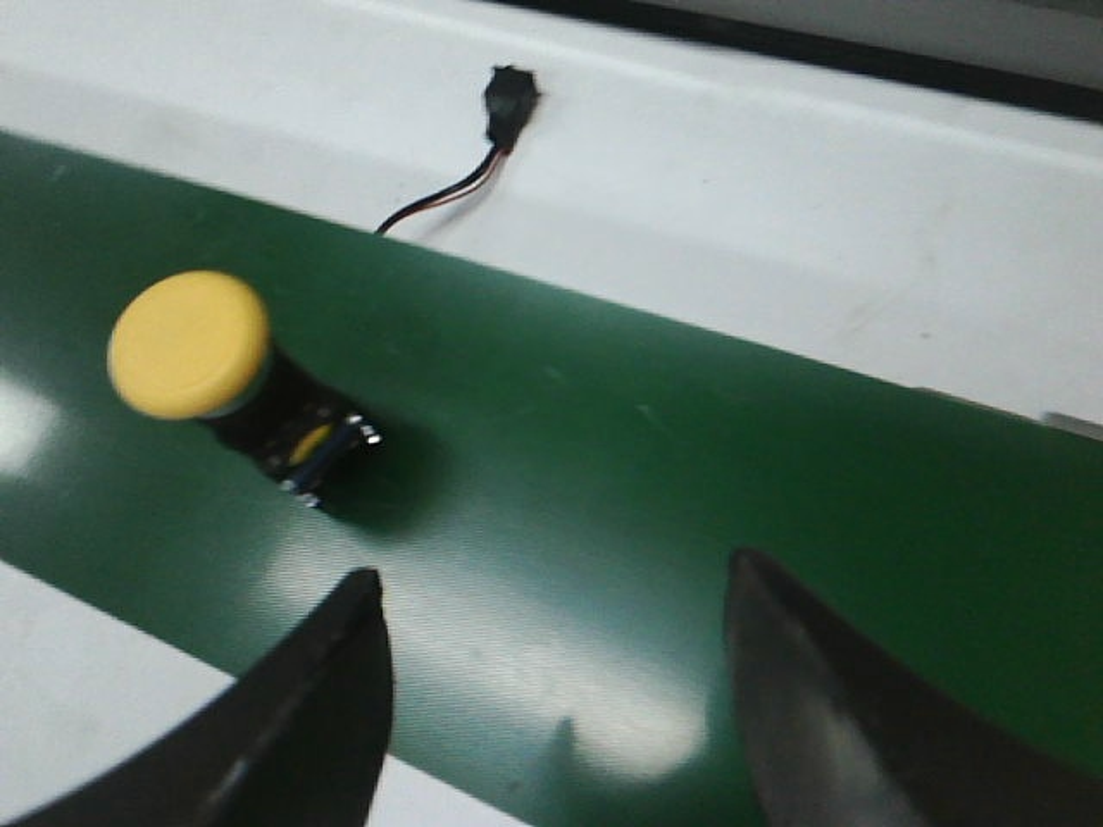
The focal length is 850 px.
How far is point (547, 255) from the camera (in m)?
0.360
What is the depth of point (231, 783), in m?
0.067
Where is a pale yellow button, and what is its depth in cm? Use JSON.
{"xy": [190, 340], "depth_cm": 18.5}
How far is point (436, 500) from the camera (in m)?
0.248
